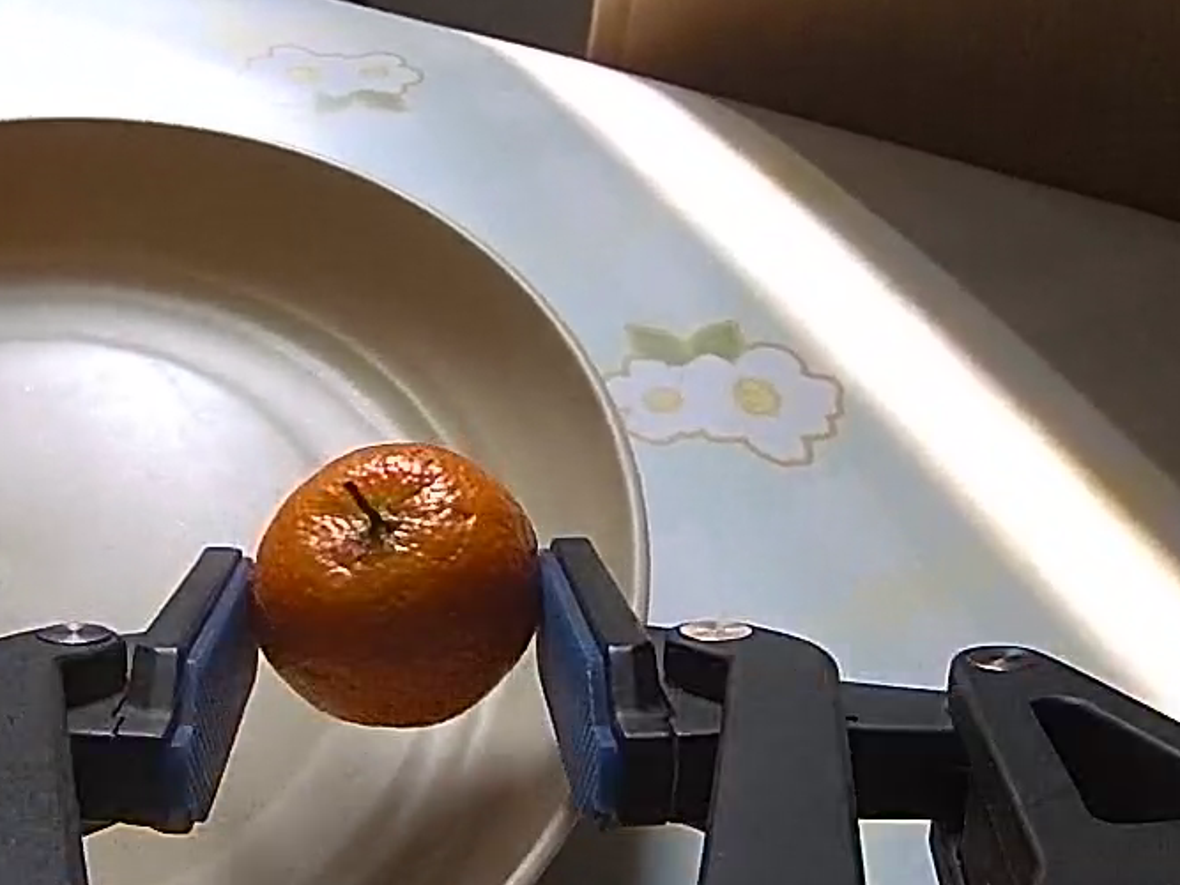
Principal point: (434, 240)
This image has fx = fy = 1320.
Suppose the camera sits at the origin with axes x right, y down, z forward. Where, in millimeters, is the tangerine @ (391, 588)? (-1, 30, 121)
